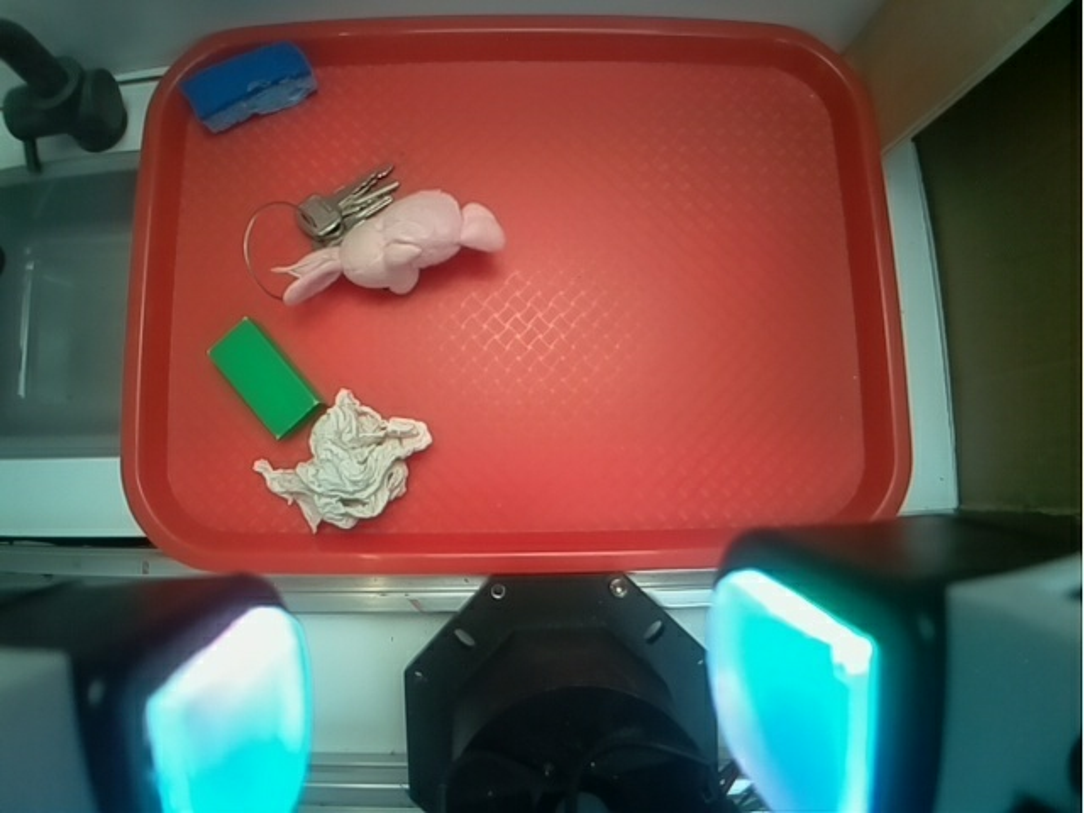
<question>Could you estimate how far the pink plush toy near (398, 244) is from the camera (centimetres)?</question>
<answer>28.0 cm.</answer>
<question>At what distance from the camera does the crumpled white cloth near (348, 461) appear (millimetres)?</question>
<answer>284 mm.</answer>
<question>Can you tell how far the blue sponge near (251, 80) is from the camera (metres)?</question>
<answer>0.299 m.</answer>
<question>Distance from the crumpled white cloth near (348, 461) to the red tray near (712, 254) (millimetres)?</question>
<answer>228 mm.</answer>
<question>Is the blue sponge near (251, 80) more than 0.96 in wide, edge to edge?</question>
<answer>Yes.</answer>
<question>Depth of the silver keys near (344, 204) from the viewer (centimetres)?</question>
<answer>30.6 cm.</answer>
